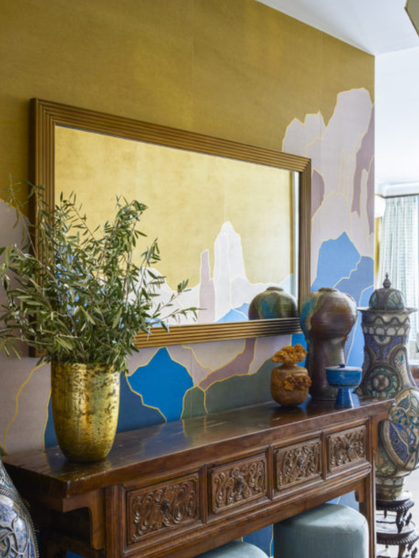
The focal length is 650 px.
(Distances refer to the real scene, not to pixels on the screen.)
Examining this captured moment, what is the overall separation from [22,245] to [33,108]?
1.44 ft

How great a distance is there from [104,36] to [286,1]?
3.59ft

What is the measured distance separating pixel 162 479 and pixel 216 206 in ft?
3.95

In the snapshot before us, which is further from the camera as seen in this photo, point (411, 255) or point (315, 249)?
point (411, 255)

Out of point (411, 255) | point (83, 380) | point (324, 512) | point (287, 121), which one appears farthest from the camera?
point (411, 255)

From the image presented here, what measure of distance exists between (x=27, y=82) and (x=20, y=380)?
962mm

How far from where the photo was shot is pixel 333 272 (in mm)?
3481

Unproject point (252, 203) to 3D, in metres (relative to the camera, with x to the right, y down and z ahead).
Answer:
(0.19, -0.34, 2.94)

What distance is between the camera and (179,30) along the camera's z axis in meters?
2.62

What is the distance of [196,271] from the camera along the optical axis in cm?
263

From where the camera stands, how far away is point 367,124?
3.73 meters

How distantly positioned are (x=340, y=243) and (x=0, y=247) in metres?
2.04

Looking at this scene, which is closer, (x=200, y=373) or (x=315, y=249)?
(x=200, y=373)

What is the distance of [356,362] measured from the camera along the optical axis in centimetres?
366

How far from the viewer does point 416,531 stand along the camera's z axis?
359 cm

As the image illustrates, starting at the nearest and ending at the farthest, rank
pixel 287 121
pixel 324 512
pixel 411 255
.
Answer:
pixel 324 512 → pixel 287 121 → pixel 411 255

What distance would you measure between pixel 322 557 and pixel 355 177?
6.71 feet

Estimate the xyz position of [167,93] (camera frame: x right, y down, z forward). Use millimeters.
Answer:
(-163, -728, 2575)

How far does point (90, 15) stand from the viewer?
2.29 metres

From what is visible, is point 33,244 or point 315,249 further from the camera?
point 315,249

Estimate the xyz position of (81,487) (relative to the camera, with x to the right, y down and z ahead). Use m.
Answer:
(-0.35, 0.56, 1.73)

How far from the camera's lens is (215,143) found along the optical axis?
8.94 feet

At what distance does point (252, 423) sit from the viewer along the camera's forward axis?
2.48 metres
